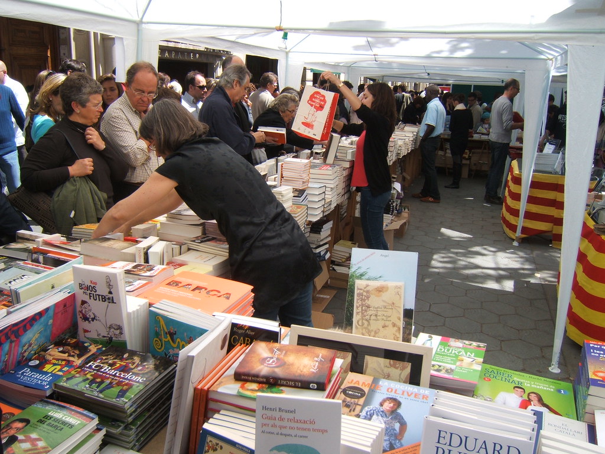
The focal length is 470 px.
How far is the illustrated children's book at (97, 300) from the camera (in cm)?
138.2
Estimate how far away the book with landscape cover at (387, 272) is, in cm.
157.9
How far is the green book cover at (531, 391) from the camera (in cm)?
146.1
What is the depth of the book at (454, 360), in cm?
148.9
